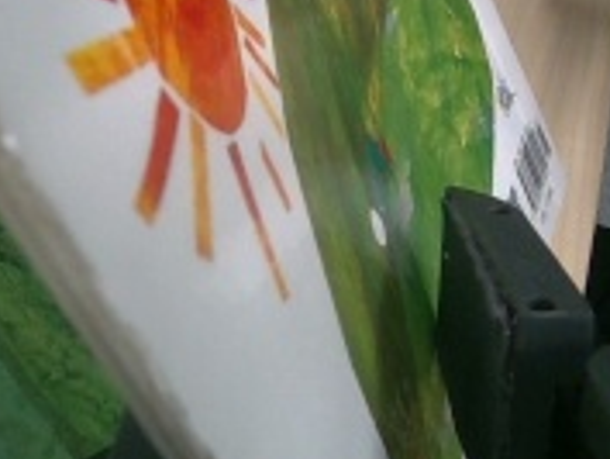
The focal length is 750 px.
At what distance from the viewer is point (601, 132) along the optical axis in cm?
25.8

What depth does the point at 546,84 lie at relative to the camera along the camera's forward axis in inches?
10.39

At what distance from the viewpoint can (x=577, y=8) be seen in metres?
0.30

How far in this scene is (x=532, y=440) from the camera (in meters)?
0.07

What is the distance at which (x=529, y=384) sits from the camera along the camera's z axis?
0.230 feet

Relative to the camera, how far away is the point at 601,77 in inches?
10.93

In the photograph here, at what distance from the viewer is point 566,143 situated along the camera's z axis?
248 mm
